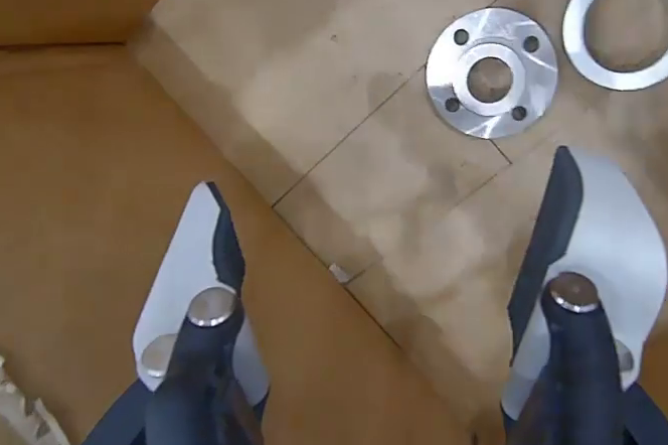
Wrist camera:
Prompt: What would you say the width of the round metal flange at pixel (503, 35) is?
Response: 5.8 cm

